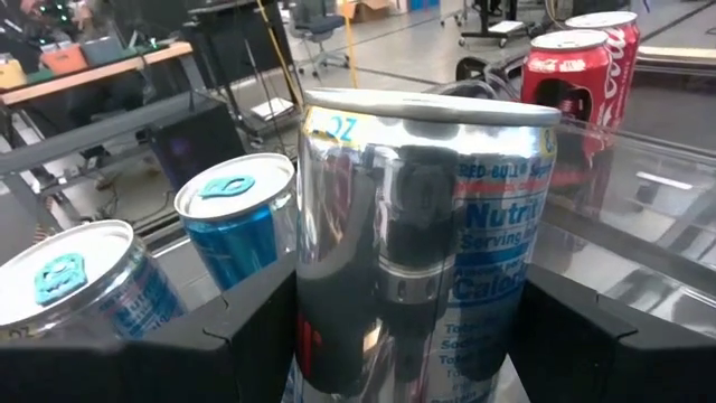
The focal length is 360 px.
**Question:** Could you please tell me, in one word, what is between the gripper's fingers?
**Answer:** Can

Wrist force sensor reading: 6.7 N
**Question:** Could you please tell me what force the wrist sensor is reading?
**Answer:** The wrist force sensor is reading 6.7 N.

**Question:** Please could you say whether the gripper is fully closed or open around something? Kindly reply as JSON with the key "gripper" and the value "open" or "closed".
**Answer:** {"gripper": "open"}

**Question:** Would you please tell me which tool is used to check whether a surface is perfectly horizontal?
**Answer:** A spirit level

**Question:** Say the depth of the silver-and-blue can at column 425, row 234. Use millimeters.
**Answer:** About 67 mm.

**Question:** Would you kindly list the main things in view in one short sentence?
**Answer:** There are several silver-and-blue cans, two red cans, black gripper fingers, a desk and an office chair in view.

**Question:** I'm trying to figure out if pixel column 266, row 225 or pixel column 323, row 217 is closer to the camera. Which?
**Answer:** Pixel column 323, row 217 is closest.

